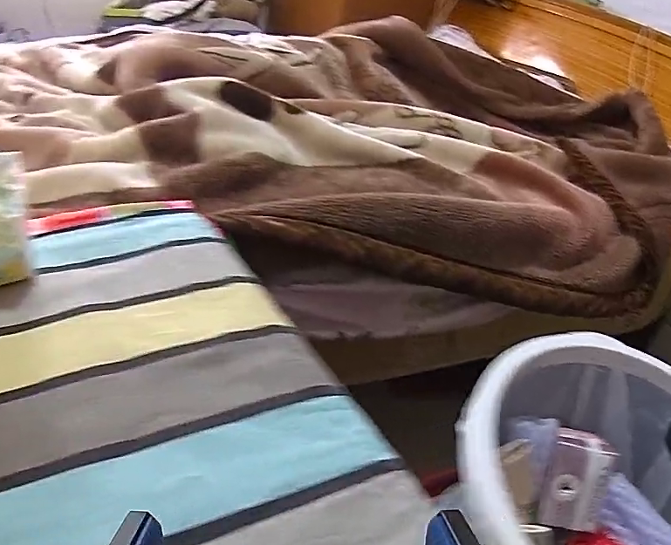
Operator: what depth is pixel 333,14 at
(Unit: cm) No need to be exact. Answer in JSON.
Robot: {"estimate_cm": 192}
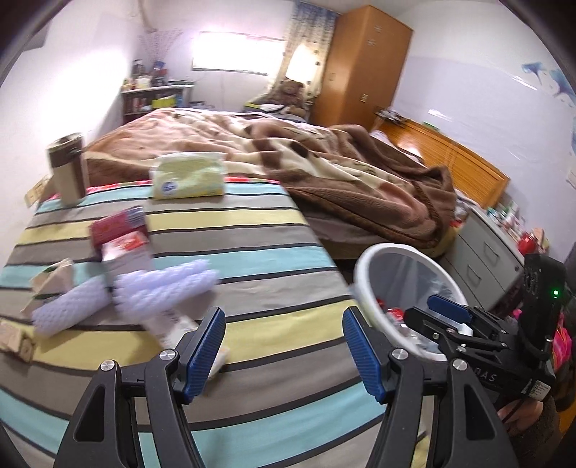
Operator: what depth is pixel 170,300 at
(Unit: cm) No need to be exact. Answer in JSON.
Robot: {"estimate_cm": 17}
